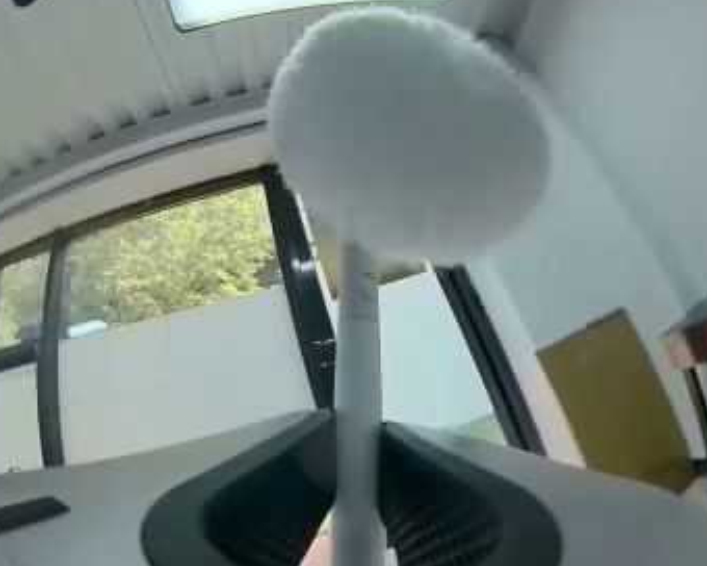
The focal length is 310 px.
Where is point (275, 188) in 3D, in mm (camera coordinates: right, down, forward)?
(-523, -628, 2014)

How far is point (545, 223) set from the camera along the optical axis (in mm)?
1556

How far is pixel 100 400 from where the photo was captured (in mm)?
1531

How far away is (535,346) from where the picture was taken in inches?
51.52

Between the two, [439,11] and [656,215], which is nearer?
[656,215]

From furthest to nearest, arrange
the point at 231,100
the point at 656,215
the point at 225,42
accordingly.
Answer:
the point at 231,100, the point at 225,42, the point at 656,215

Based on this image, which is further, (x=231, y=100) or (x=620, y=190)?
(x=231, y=100)

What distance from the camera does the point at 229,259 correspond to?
1865 mm

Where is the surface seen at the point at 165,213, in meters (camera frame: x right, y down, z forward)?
(-1.317, -0.473, 1.989)

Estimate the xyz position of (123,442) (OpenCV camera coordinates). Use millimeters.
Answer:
(-1285, 905, 1456)

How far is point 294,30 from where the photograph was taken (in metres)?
1.469

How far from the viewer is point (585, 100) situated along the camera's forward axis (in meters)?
1.339

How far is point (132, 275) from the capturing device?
1.816 metres

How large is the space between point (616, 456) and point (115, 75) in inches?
126.63

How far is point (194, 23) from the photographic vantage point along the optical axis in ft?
3.039

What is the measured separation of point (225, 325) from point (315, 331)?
521 millimetres

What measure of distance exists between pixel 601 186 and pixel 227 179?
225.3cm

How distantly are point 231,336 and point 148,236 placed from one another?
96.3cm

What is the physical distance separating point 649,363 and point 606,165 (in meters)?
1.052

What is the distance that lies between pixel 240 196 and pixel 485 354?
183.3 centimetres

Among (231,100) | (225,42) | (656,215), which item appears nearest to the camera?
(656,215)

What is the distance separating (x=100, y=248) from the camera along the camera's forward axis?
1.884m
